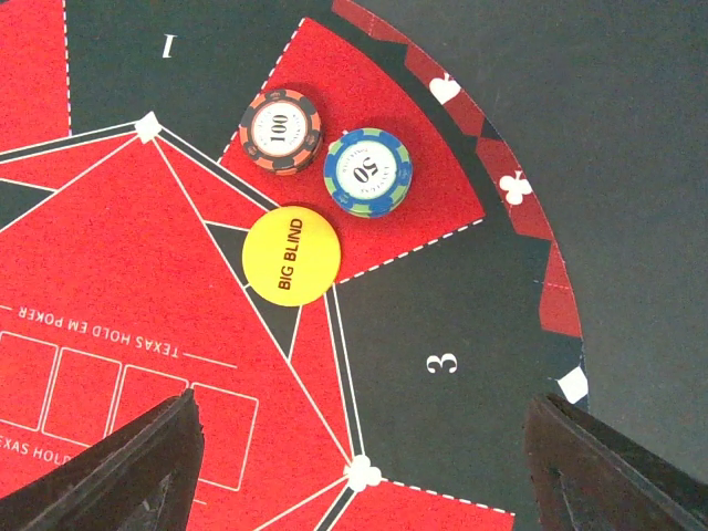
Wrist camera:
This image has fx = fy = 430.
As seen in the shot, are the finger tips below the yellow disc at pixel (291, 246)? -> yes
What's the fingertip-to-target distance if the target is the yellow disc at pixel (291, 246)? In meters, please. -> 0.125
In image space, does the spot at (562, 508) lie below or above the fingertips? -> below
